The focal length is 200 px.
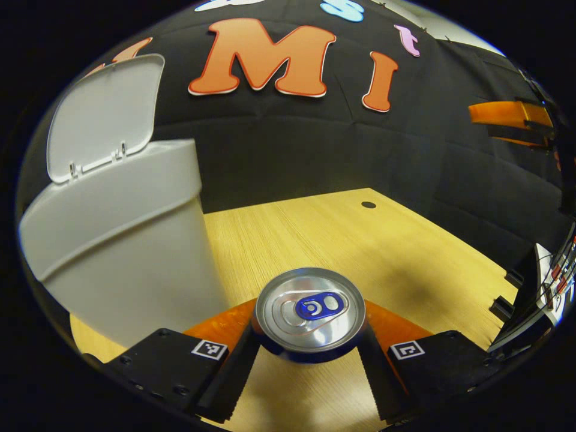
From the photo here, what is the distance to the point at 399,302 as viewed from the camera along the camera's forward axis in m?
0.297

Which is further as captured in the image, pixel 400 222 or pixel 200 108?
pixel 400 222

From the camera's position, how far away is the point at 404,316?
0.871ft

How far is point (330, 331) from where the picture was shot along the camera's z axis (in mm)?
86

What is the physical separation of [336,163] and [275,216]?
0.319 meters

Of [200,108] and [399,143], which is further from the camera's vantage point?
[399,143]

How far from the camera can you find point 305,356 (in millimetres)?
78

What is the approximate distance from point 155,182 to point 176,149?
32 millimetres

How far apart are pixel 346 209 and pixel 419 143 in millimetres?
591

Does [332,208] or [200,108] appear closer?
[200,108]

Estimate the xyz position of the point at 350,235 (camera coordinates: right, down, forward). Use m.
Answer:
(0.174, 0.062, 0.518)

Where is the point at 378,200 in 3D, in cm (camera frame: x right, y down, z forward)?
(37.3, -7.5, 73.1)

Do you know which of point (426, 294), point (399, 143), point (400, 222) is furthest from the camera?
point (399, 143)

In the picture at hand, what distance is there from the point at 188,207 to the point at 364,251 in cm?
42.7

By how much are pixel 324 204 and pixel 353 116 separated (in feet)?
1.249

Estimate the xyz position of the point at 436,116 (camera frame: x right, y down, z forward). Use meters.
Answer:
(0.622, -0.509, 0.537)

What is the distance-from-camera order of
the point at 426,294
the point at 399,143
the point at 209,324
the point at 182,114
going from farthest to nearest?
the point at 399,143
the point at 182,114
the point at 426,294
the point at 209,324

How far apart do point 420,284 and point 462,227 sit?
2.525ft

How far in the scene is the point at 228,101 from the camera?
389 millimetres

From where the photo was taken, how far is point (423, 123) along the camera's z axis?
2.046ft

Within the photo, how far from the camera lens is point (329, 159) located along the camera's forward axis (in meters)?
0.650

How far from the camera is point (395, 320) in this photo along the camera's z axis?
0.091 metres

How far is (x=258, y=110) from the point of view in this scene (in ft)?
1.443
